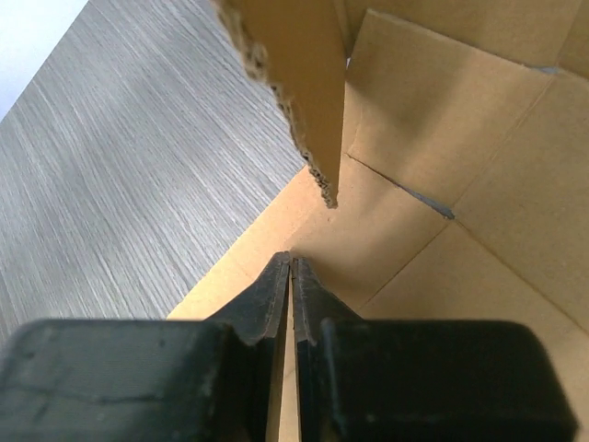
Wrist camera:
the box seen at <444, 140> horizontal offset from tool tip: right: 6.0cm
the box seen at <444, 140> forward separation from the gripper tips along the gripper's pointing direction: 3.1cm
